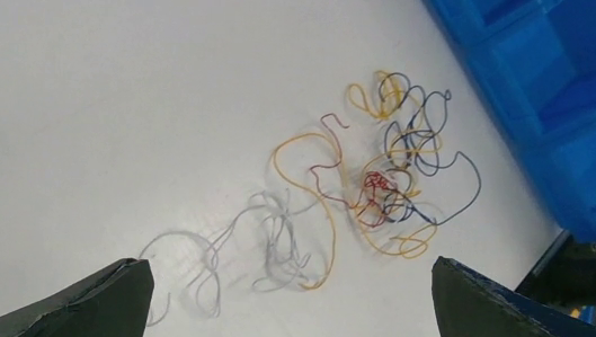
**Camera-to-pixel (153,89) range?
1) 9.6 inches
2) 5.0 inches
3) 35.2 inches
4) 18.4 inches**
4

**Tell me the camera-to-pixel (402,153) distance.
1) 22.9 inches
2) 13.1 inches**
1

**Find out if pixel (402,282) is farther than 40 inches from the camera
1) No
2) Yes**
1

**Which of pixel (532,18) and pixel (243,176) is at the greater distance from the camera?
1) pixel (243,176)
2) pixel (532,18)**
2

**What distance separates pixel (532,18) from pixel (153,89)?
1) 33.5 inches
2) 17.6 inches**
2

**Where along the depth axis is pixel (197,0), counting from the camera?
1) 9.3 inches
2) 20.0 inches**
2

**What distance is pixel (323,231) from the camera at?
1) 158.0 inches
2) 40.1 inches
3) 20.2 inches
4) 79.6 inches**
3

